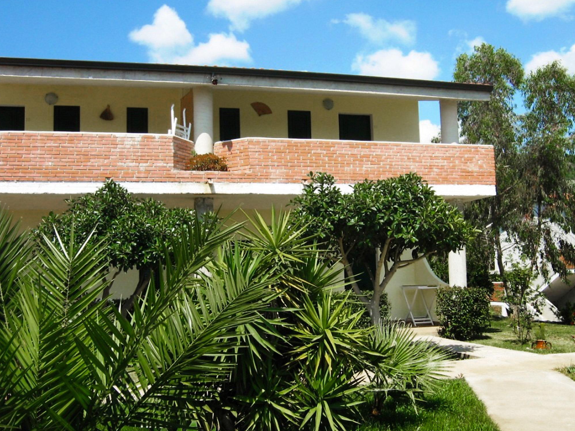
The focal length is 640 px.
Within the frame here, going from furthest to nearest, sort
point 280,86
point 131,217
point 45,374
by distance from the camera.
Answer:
1. point 280,86
2. point 131,217
3. point 45,374

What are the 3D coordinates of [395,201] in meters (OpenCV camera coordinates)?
(1.88, -0.24, 11.13)

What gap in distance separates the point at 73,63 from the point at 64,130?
3.14 m

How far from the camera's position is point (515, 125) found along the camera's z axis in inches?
987

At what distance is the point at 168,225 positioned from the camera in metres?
10.5

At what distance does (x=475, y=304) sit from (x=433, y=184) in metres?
3.11

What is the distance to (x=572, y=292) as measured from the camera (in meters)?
23.2

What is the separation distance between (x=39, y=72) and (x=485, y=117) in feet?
55.1

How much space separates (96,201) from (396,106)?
10.5m

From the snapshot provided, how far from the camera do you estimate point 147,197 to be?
1385 cm

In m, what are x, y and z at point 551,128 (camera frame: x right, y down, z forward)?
(10.04, -3.30, 24.37)

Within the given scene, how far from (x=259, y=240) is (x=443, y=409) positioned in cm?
327

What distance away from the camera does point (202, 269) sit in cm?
772

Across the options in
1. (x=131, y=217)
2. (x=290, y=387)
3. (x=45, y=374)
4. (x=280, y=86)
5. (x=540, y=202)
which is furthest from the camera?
(x=540, y=202)

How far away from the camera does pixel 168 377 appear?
11.7ft

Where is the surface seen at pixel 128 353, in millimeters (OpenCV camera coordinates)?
(-857, 745, 3445)

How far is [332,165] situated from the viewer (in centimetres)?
1454

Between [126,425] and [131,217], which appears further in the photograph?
[131,217]

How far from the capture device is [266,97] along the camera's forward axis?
58.3 feet

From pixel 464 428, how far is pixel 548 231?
17672 mm

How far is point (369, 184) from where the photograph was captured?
11670 millimetres

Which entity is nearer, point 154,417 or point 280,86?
point 154,417

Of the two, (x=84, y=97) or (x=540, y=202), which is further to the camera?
(x=540, y=202)
